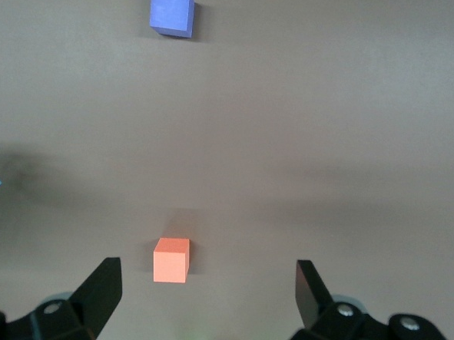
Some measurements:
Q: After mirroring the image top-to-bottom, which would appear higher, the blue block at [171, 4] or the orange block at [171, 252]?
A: The orange block.
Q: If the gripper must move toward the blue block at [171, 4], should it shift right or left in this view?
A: Left.
